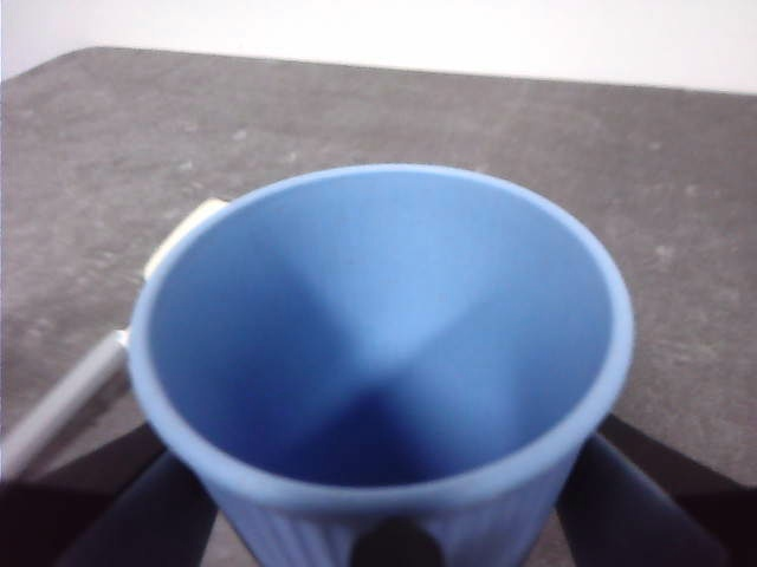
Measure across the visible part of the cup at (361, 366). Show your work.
True size ≈ 6.8 cm
Edges: (129, 366), (629, 366)
Size in the image = 629 - 129 = 500 px
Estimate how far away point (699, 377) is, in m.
0.294
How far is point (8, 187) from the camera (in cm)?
51.4
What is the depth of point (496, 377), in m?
0.126
